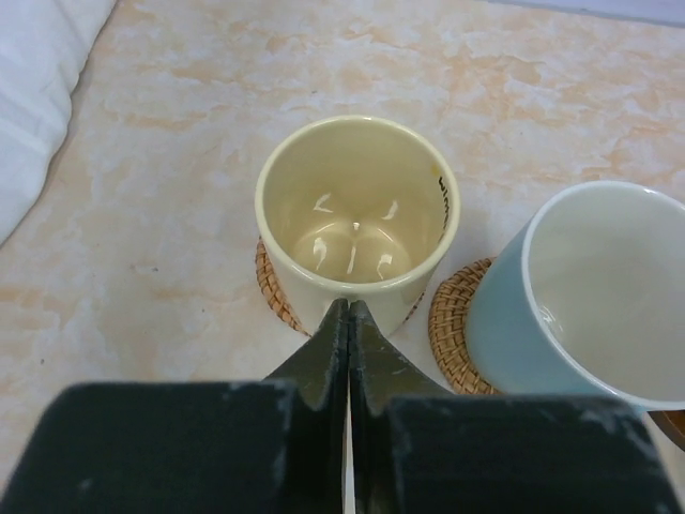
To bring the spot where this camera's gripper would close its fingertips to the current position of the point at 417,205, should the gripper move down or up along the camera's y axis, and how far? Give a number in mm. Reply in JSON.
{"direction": "up", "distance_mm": 42}

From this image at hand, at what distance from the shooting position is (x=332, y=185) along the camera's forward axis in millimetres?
193

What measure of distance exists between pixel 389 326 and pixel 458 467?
17.6 cm

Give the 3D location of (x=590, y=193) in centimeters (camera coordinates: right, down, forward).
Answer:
(9.2, -2.5, 15.8)

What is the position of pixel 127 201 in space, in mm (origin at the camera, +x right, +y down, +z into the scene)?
(-144, -36, 271)

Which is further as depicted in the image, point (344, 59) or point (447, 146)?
point (344, 59)

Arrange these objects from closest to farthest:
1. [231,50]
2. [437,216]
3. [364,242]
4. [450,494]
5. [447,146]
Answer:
[450,494] → [437,216] → [364,242] → [447,146] → [231,50]

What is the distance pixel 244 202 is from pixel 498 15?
278 millimetres

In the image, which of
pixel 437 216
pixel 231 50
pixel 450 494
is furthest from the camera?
pixel 231 50

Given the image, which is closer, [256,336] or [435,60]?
[256,336]

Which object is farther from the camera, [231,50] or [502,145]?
[231,50]

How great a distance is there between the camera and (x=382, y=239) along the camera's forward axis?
21.0 cm

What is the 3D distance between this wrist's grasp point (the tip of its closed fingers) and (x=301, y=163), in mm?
67

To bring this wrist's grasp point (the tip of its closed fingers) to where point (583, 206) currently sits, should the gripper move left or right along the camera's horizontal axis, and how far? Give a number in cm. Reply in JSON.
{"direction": "right", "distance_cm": 9.2}

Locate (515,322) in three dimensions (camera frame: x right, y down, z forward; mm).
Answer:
(61, 24, 153)

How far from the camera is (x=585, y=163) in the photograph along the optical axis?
29.9 cm

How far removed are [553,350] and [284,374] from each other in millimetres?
94

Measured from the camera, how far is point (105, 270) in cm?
25.2

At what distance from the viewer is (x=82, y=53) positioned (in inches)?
12.09

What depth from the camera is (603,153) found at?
0.994ft

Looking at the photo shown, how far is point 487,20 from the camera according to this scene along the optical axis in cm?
35.7

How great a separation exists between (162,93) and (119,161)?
64 millimetres

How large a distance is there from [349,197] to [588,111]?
0.23m

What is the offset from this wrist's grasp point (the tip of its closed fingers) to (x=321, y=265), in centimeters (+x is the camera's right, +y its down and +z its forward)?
(-1.4, -1.5, 6.4)

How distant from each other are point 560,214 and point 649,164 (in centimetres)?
20.0

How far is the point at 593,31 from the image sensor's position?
356 mm

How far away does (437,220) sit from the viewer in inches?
6.64
